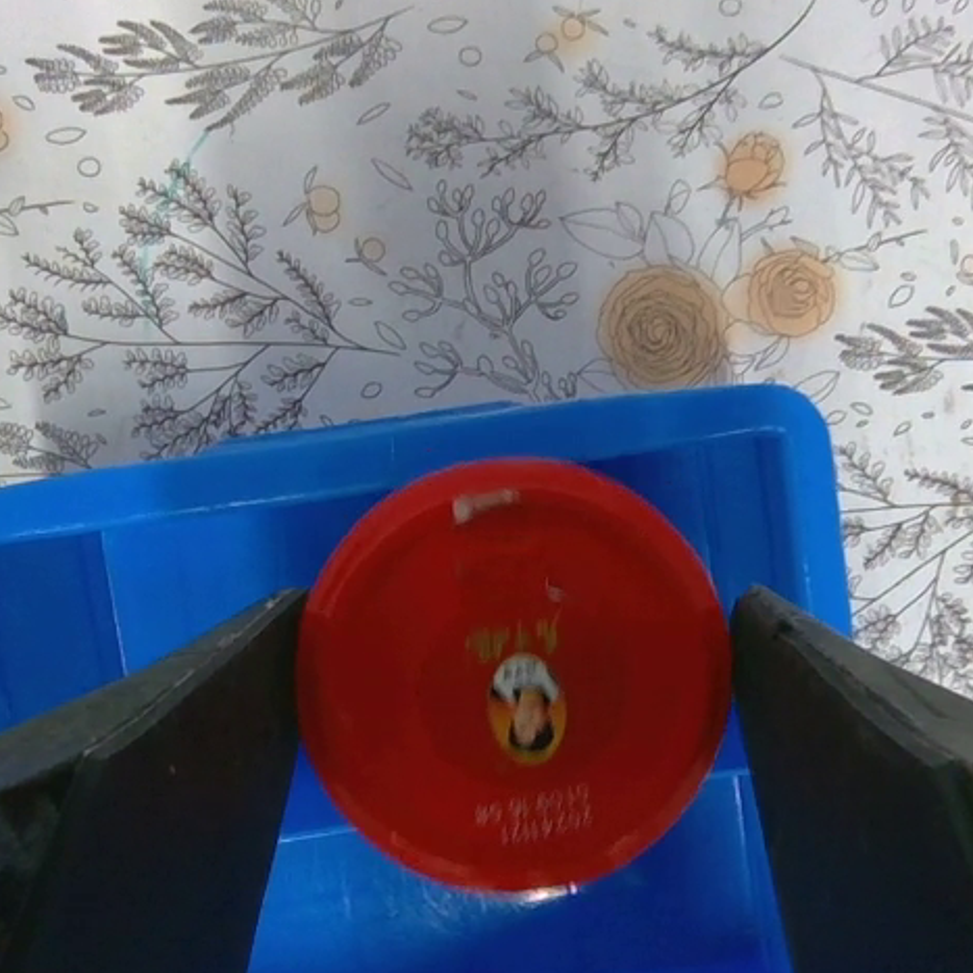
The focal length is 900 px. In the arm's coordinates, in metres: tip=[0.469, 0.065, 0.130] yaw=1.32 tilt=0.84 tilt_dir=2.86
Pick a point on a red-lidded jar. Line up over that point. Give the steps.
Red-lidded jar: pixel (511, 632)
Spot straight below the gripper: (518, 606)
Offset right in the picture ≈ -0.001 m
Offset up in the picture ≈ 0.000 m
Picture right, in the arm's axes = (cos(yaw), sin(yaw)) = (cos(1.32), sin(1.32)) = (0.248, 0.969)
Picture up, in the arm's axes = (-sin(yaw), cos(yaw)) = (-0.969, 0.248)
Move = offset right · picture right + offset up · picture up = -0.001 · (0.248, 0.969) + 0.000 · (-0.969, 0.248) = (0.000, -0.001) m
Goal = tip + move = (0.469, 0.065) + (0.000, -0.001) = (0.469, 0.064) m
Length of the move = √(0.000² + (-0.001)²) = 0.001 m
Lined up before moving (within 0.02 m)? 0.001 < 0.02, so yes
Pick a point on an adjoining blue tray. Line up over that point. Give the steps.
Adjoining blue tray: pixel (63, 578)
Spot straight below the gripper: (518, 606)
Offset right in the picture ≈ -0.118 m
Offset up in the picture ≈ -0.006 m (as if seen from straight overhead; perspective puts the point's pixel above the landing spot)
Picture right, in the arm's axes = (cos(yaw), sin(yaw)) = (cos(1.32), sin(1.32)) = (0.248, 0.969)
Picture up, in the arm's axes = (-sin(yaw), cos(yaw)) = (-0.969, 0.248)
Move = offset right · picture right + offset up · picture up = -0.118 · (0.248, 0.969) + (-0.006) · (-0.969, 0.248) = (-0.023, -0.116) m
Goal = tip + move = (0.469, 0.065) + (-0.023, -0.116) = (0.446, -0.051) m
Length of the move = √((-0.023)² + (-0.116)²) = 0.118 m
Lined up before moving (within 0.02 m)? 0.118 ≥ 0.02, so no
